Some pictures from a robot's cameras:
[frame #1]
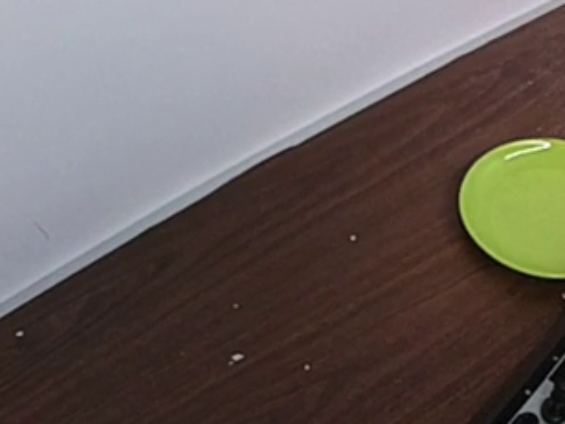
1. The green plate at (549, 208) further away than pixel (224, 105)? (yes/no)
no
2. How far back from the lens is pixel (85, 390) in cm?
46.4 cm
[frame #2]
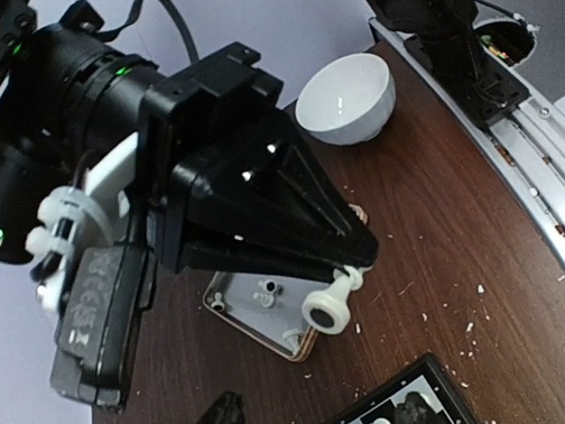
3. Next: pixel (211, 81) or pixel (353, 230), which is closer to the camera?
pixel (211, 81)
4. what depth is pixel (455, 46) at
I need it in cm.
33.0 cm
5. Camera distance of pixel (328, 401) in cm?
31.3 cm
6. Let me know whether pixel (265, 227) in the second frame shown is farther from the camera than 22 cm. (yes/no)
no
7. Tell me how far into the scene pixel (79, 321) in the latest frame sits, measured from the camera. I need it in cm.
9.6 cm
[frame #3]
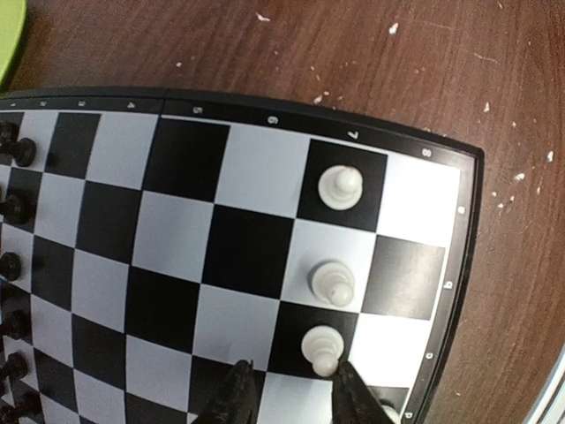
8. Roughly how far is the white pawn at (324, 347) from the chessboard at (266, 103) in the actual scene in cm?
9.8 cm
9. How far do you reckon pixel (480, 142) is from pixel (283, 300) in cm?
12.2 cm
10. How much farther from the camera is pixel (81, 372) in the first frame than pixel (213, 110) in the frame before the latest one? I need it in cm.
34.8 cm
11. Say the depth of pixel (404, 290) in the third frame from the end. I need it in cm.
46.3 cm
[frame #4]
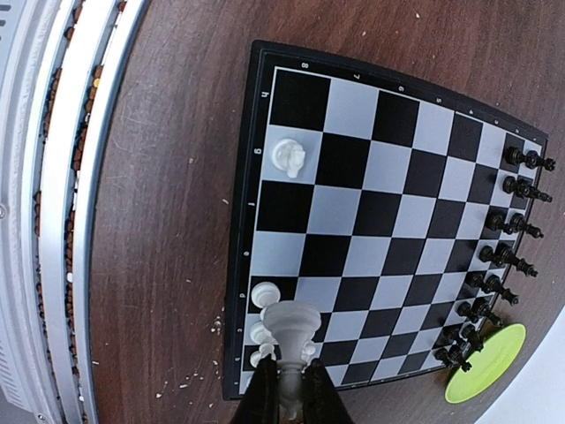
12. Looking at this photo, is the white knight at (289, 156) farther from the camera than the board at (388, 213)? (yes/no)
no
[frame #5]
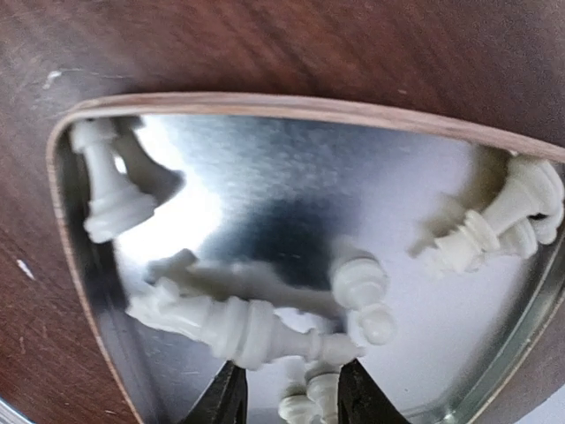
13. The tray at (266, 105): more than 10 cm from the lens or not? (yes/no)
no
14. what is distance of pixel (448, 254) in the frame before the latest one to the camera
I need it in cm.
21.9 cm
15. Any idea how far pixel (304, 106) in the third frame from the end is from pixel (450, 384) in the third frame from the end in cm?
15.4 cm
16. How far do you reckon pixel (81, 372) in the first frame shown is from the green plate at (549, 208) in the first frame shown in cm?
40.7 cm
